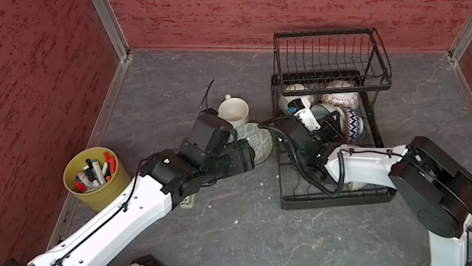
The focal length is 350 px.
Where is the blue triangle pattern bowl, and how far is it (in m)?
(346, 100), 1.026 m
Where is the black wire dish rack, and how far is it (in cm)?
(323, 61), 94.0 cm
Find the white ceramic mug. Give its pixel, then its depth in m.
(235, 110), 0.999 m
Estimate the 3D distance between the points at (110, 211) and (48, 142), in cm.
50.9
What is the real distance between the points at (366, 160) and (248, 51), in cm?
74.3
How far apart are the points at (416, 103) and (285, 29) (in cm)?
49.2
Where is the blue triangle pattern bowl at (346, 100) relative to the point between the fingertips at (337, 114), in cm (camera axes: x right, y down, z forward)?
4.5, -3.1, 10.0
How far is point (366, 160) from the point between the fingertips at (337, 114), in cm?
32.1
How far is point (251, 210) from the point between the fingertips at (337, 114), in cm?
33.1
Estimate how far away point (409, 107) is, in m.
1.093
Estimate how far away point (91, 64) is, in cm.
108.3
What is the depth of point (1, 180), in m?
0.716
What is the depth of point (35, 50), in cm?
81.7
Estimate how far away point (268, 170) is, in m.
0.953
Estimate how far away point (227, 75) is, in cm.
116.9
